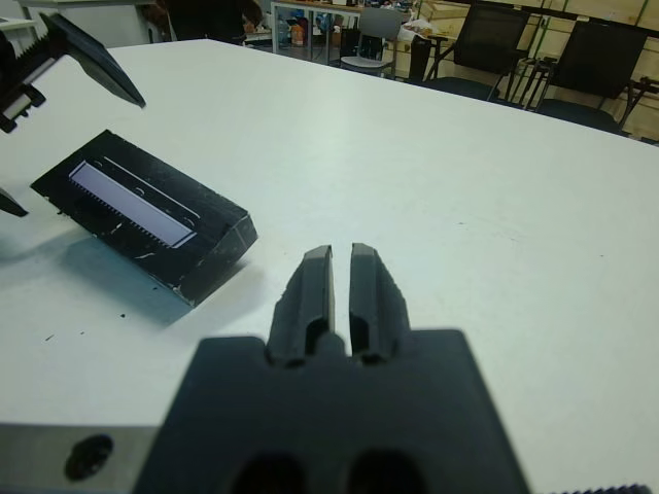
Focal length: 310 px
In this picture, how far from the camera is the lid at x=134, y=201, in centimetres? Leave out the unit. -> 15.8
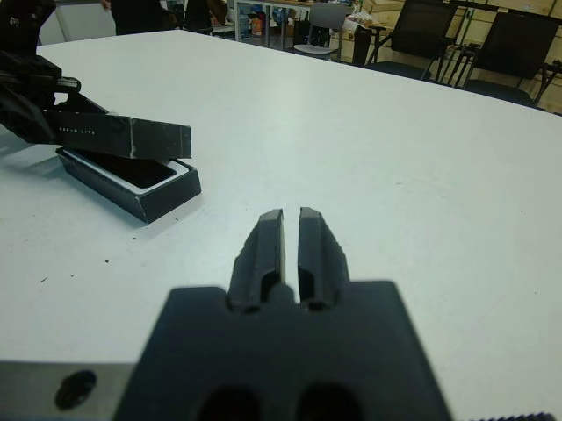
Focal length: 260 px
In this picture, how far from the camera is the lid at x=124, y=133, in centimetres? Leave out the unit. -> 17.3
